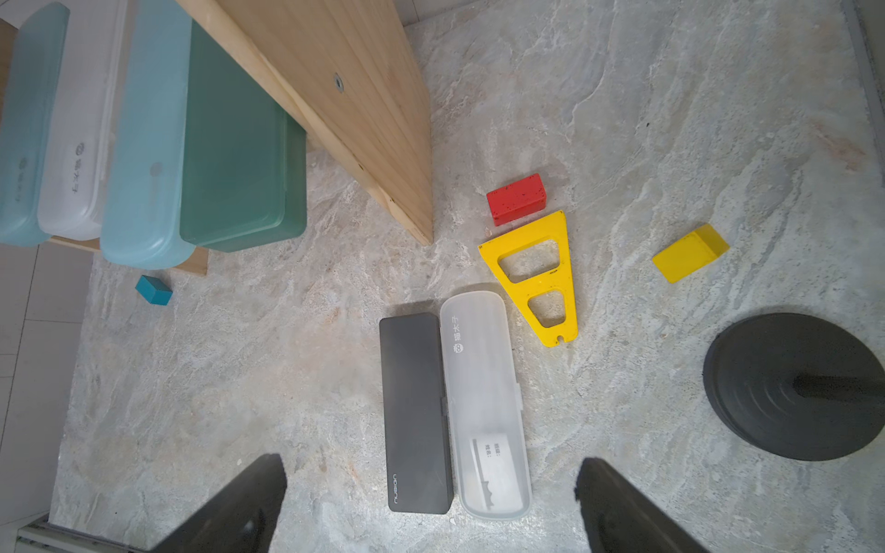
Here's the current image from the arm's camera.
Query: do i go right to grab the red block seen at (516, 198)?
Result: Yep.
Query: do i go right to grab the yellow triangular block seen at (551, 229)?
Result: Yep.
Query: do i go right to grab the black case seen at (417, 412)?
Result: Nope.
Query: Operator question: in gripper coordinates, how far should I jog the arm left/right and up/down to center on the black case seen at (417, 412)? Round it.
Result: It's 1 cm to the left and 18 cm down.
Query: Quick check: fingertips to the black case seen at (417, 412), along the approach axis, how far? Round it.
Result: Still 19 cm.
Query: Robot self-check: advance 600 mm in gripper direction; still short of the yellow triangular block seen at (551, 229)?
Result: Nope.
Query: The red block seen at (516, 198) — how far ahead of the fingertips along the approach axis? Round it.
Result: Approx. 28 cm.
